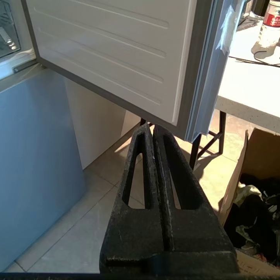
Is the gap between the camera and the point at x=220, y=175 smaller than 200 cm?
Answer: yes
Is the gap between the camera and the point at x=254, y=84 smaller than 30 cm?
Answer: no
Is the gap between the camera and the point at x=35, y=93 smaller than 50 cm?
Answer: no
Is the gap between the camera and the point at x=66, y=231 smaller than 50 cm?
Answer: no
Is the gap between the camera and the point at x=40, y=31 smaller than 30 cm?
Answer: no
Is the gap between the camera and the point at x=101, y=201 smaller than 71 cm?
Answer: no
